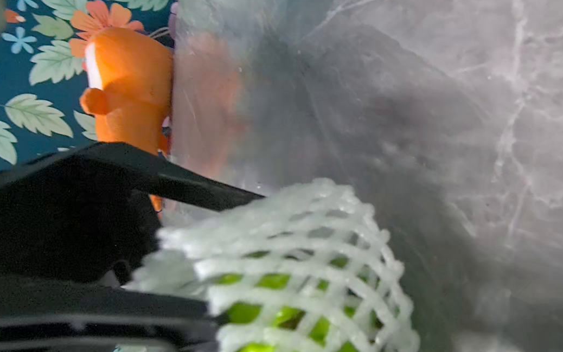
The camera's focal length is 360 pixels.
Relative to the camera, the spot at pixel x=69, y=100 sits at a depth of 65.2 centimetres.
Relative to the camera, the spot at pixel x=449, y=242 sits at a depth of 11.6 centimetres.
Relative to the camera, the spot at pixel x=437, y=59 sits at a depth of 12.9 centimetres.
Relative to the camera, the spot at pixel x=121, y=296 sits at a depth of 10.3 centimetres.
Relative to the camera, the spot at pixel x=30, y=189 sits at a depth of 15.0 centimetres.
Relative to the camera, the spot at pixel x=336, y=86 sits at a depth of 19.4 centimetres.
